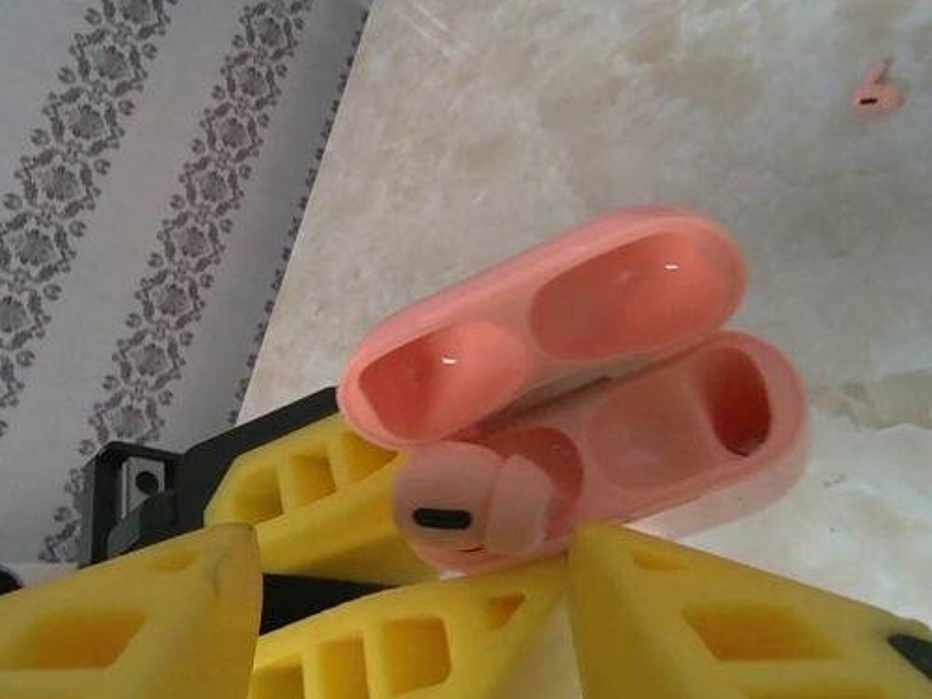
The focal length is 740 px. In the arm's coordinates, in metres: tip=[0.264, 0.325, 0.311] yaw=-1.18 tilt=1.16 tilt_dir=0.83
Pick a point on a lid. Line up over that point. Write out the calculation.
Lid: at (630, 287)
Spot straight below the gripper: (503, 574)
Offset right in the image ≈ 0.028 m
Offset up in the image ≈ 0.034 m
Image right, in the arm's axes = (cos(yaw), sin(yaw)) = (cos(-1.18), sin(-1.18)) = (0.381, -0.925)
Image up, in the arm's axes = (-sin(yaw), cos(yaw)) = (0.925, 0.381)
Move = offset right · image right + offset up · image up = 0.028 · (0.381, -0.925) + 0.034 · (0.925, 0.381) = (0.042, -0.013) m
New position = tip + move = (0.264, 0.325) + (0.042, -0.013) = (0.306, 0.312) m
Length of the move = √(0.042² + (-0.013)²) = 0.044 m
Already lined up (within 0.02 m)? 0.044 ≥ 0.02, so no
